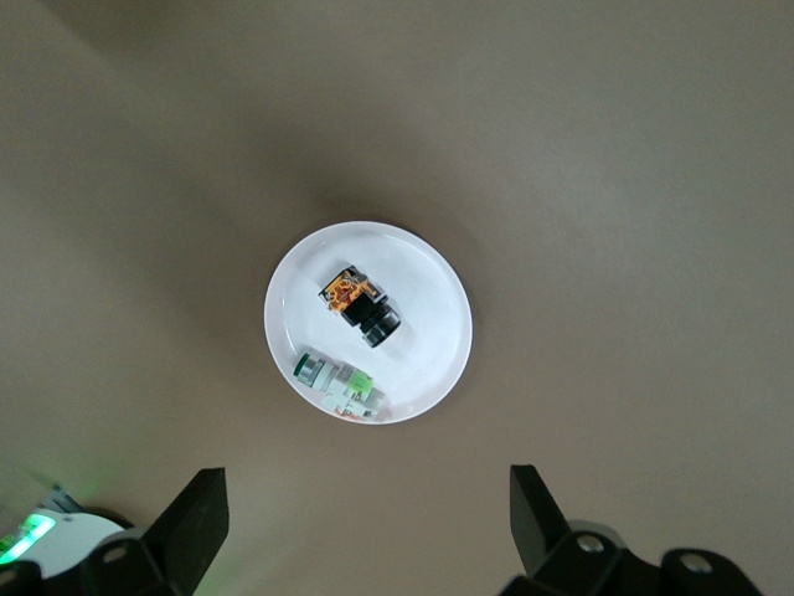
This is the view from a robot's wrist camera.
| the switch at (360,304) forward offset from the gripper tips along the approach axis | 241 mm |
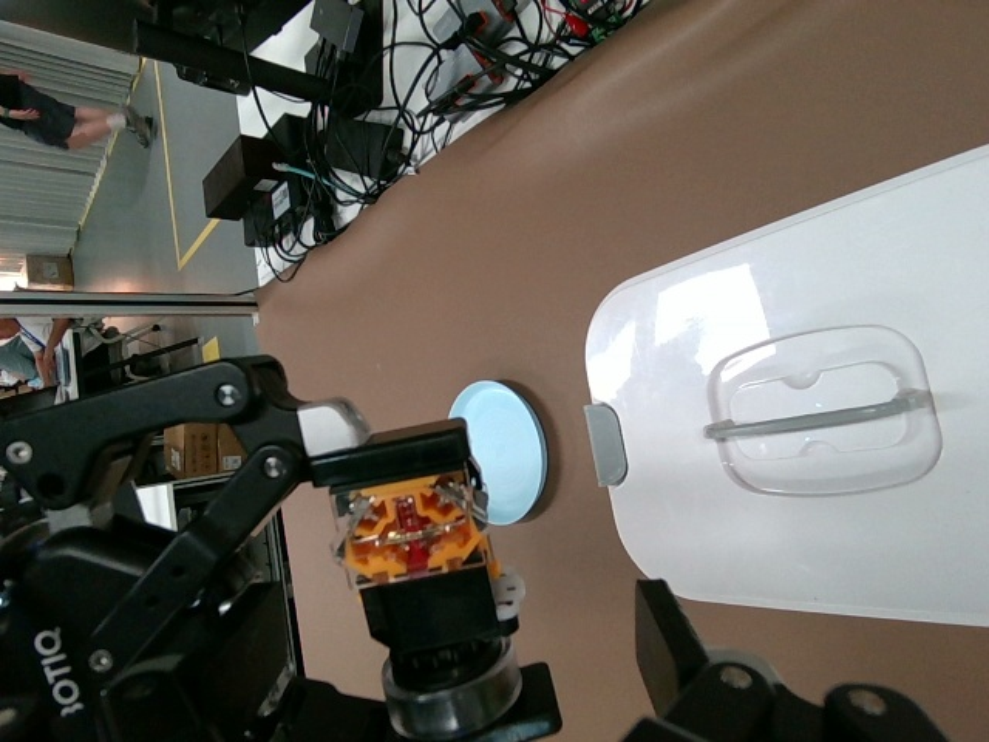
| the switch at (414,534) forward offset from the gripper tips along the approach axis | 38 mm |
